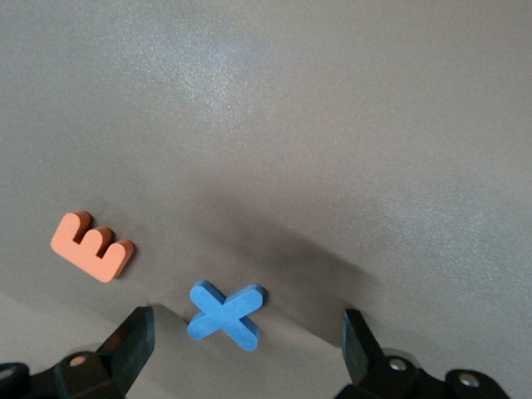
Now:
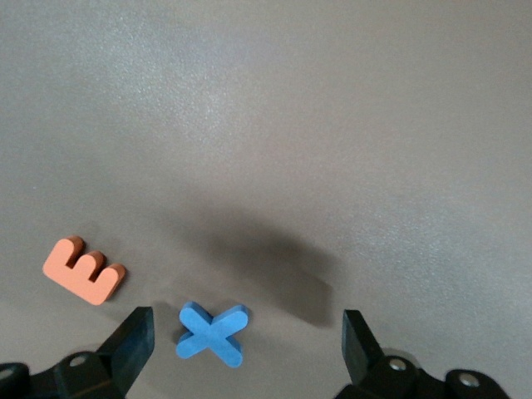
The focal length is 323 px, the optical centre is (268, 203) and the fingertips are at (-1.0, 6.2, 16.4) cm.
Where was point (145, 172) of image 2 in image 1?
[155, 149]
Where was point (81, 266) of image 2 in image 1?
[89, 241]
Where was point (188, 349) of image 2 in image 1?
[200, 330]
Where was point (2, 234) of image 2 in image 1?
[11, 209]
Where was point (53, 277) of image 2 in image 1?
[61, 252]
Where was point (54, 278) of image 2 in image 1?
[62, 254]
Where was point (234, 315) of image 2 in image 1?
[248, 294]
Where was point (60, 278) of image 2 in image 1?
[67, 253]
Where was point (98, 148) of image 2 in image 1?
[107, 126]
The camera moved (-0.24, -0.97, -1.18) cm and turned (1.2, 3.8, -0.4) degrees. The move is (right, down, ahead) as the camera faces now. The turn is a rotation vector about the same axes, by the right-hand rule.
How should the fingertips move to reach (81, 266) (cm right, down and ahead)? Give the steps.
Match in image 1: (89, 241)
Lens distortion: small
Without the rotation = (89, 241) rotated by (-1.2, -3.8, 0.4) degrees = (59, 248)
Parallax in x = 59 - 81 = -22 px
Pixels from centre = 59 - 268 = -209 px
Depth = (focal length × move right - pixels from centre × move ahead) / parallax = (323 × (-0.24) - (-209) × (-1.18)) / (-22) = (-77.52 - 246.62) / (-22) = -324.14 / (-22) = 14.7 cm
Right of the camera = (x - centre x) × depth / focal length = (81 - 268) × 14.7 / 323 = -8.5 cm
Down from the camera = (y - centre y) × depth / focal length = (266 - 203) × 14.7 / 323 = 2.9 cm
From the fingertips = (right, down, depth) - fingertips = (-8.5, 2.9, 14.7) - (-1.0, 6.2, 16.4) = (-7.5, -3.3, -1.7) cm
If I closed now, would that point be between the fingertips? no
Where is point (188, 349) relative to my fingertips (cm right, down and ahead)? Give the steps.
Match in image 1: (200, 330)
Lens distortion: small
Without the rotation = (200, 330) rotated by (-1.2, -3.8, 0.4) degrees = (176, 339)
Parallax in x = 176 - 188 = -12 px
Pixels from centre = 176 - 268 = -92 px
Depth = (focal length × move right - pixels from centre × move ahead) / parallax = (323 × (-0.24) - (-92) × (-1.18)) / (-12) = (-77.52 - 108.56) / (-12) = -186.08 / (-12) = 15.5 cm
Right of the camera = (x - centre x) × depth / focal length = (188 - 268) × 15.5 / 323 = -3.8 cm
Down from the camera = (y - centre y) × depth / focal length = (349 - 203) × 15.5 / 323 = 7.0 cm
From the fingertips = (right, down, depth) - fingertips = (-3.8, 7.0, 15.5) - (-1.0, 6.2, 16.4) = (-2.8, 0.8, -0.9) cm
If I closed now, would that point be between the fingertips? maybe
